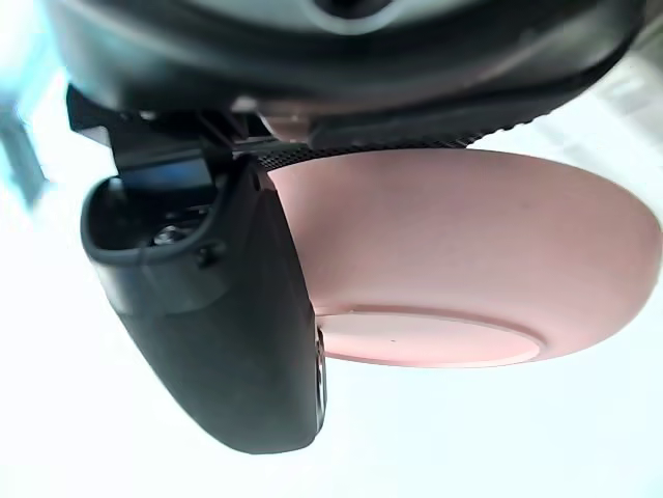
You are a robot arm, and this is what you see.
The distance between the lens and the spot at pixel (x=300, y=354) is 77 millimetres.
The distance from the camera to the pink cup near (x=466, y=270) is 84 millimetres.
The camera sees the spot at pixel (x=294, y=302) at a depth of 71 millimetres.
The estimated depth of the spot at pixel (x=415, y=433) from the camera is 405 millimetres.
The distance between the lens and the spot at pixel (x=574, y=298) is 91 millimetres.
